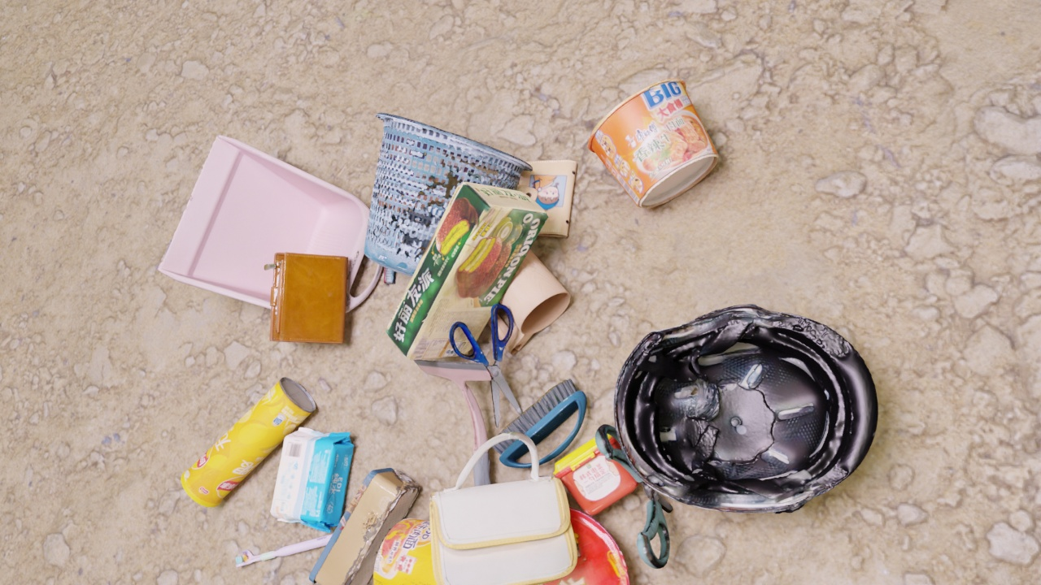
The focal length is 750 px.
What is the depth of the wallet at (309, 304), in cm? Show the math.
Edges: (309, 254), (309, 343)
Actual size across the line of sight ~ 12.9 cm
Apparent size = 343 - 254 = 89 px
Depth = focal length * actual size / apparent size = 750 * 12.9 / 89 = 108.7 cm
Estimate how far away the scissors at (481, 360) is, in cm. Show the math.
Edges: (450, 327), (499, 426)
Actual size across the line of sight ~ 14.5 cm
Apparent size = sqrt((499 - 450)**2 + (426 - 327)**2) = 110 px
Depth = focal length * actual size / apparent size = 750 * 14.5 / 110 = 98.9 cm
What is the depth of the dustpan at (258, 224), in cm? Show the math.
Edges: (187, 201), (356, 276)
Actual size across the line of sight ~ 27.2 cm
Apparent size = sqrt((356 - 187)**2 + (276 - 201)**2) = 185 px
Depth = focal length * actual size / apparent size = 750 * 27.2 / 185 = 110.3 cm
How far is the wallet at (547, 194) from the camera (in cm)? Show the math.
Edges: (547, 160), (547, 236)
Actual size across the line of sight ~ 11.0 cm
Apparent size = 236 - 160 = 76 px
Depth = focal length * actual size / apparent size = 750 * 11.0 / 76 = 108.6 cm
